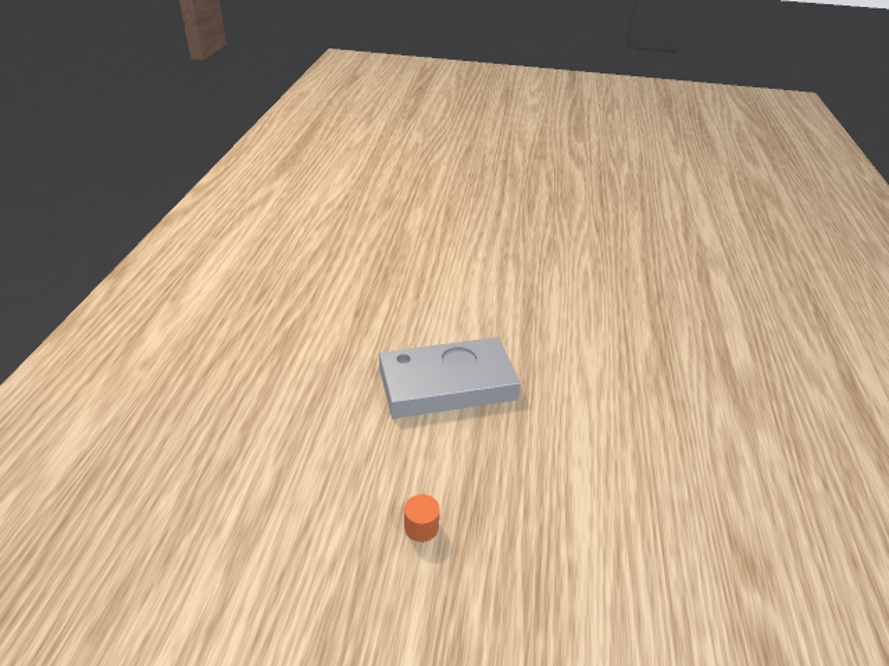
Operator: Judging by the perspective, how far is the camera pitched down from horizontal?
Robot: 39 deg
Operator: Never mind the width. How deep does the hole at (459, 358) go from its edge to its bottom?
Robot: 0.3cm
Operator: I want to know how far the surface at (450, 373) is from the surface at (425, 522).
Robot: 13.3cm
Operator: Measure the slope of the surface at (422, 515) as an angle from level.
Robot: 2 deg
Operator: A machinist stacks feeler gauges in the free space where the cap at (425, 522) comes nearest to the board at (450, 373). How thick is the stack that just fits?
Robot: 8.3cm
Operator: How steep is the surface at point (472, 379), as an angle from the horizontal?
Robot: 0 deg
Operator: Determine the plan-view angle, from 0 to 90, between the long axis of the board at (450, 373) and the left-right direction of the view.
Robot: 14 deg
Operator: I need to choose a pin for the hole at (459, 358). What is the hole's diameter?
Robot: 2.8cm
